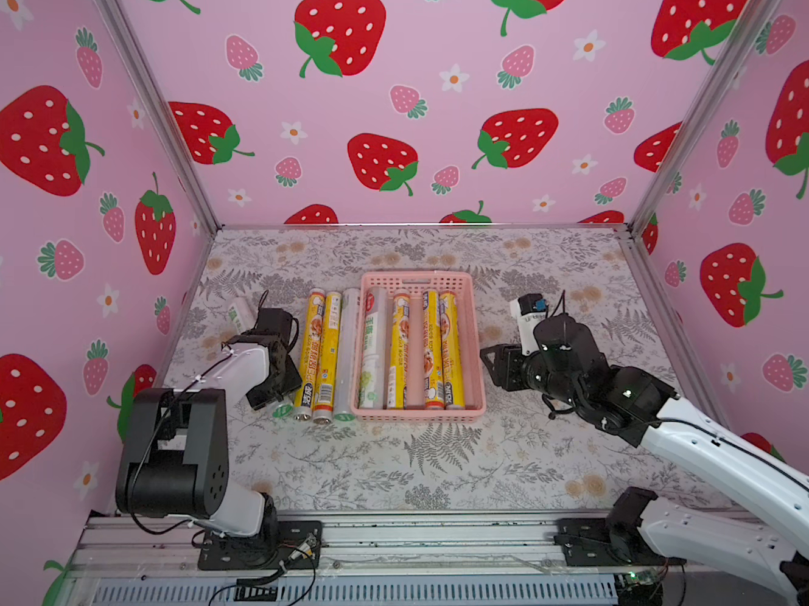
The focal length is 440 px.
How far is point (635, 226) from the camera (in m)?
1.255
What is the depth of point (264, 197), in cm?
120.6
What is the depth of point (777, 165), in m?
0.810
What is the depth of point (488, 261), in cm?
116.5
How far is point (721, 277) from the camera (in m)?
0.940
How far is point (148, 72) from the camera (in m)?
0.910
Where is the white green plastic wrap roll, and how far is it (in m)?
(376, 328), 0.981 m
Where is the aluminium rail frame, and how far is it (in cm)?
(116, 560), 74.0 cm
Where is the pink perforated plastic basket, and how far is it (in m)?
(464, 282), 1.031 m
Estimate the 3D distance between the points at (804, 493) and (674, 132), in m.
0.858
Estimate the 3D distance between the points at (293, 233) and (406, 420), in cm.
61.4
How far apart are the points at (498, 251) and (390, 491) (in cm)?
65.2
